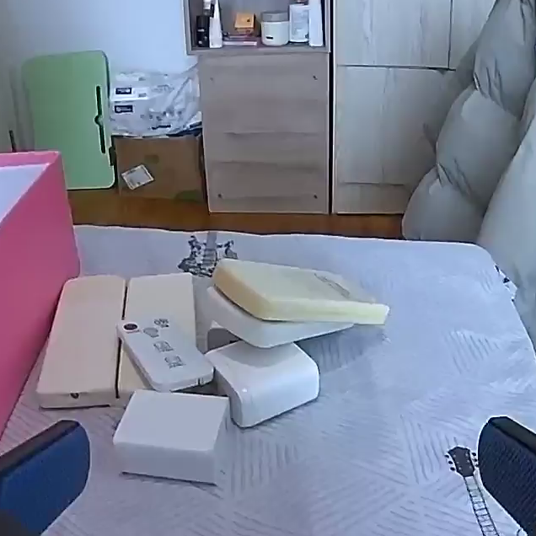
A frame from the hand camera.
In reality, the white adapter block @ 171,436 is 0.059 m wide.
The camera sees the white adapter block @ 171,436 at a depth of 0.323 m.
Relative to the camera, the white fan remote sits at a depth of 0.371 m.
